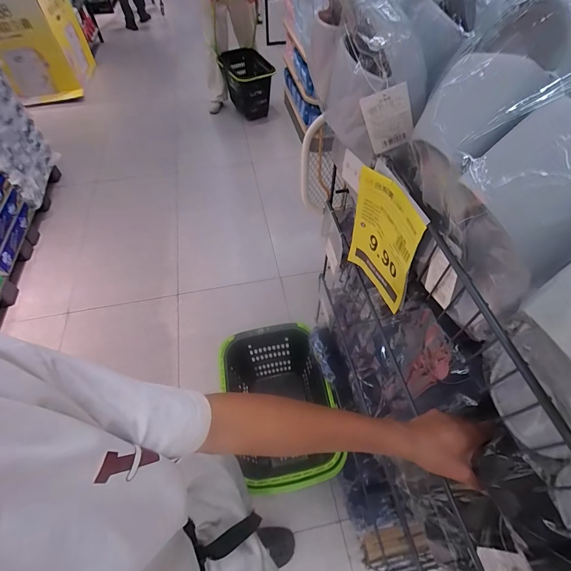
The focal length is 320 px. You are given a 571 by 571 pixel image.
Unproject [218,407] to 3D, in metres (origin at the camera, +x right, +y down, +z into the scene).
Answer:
(-0.084, 0.152, 0.396)

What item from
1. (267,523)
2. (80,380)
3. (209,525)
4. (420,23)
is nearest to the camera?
(80,380)

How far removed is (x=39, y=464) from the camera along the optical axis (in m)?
0.20

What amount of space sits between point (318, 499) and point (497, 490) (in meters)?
1.09

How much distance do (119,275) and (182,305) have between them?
0.57 metres

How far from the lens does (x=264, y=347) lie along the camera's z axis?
51.57 inches

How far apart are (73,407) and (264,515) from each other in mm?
1293

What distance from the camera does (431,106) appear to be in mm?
315

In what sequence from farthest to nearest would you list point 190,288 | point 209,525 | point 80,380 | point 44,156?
point 44,156 > point 190,288 > point 209,525 > point 80,380

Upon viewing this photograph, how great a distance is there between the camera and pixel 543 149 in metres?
0.23

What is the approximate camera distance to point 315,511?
1.25 meters

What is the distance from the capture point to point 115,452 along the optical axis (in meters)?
0.25

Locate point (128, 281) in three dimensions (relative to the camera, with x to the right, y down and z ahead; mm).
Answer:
(-1023, -24, 2065)

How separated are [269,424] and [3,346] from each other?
0.27 metres

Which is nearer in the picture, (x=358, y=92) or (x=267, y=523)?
(x=358, y=92)

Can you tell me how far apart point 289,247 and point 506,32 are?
1.86 meters

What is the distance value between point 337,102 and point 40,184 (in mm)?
2533

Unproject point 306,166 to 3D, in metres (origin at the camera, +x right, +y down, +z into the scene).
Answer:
(0.047, -0.265, 0.707)

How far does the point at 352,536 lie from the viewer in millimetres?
1176

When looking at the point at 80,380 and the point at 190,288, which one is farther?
the point at 190,288

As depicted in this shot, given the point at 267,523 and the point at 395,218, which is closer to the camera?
the point at 395,218

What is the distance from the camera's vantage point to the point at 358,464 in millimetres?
1097

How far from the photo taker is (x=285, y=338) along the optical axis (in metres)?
1.29
